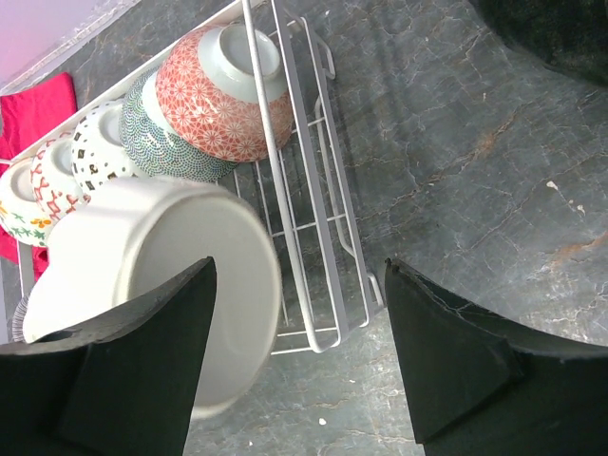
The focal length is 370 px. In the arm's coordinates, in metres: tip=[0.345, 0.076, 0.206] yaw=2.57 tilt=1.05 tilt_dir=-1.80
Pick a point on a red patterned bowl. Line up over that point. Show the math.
Red patterned bowl: pixel (205, 83)
Where the gripper would land: (415, 261)
Offset right in the picture: about -0.105 m
Offset up in the picture: about 0.124 m
Picture right, in the arm's axes = (cos(yaw), sin(yaw)) = (cos(2.57), sin(2.57)) = (-0.841, 0.541)
Picture up, in the arm's axes = (-sin(yaw), cos(yaw)) = (-0.541, -0.841)
Move = offset right * picture right + offset up * picture up = -0.105 * (-0.841, 0.541) + 0.124 * (-0.541, -0.841) = (0.021, -0.161) m
New position = tip + move = (0.345, 0.076) + (0.021, -0.161) = (0.366, -0.085) m
Length of the move = sqrt(0.021^2 + (-0.161)^2) = 0.162 m
Lined up before the move (within 0.02 m)? 0.162 >= 0.02, so no
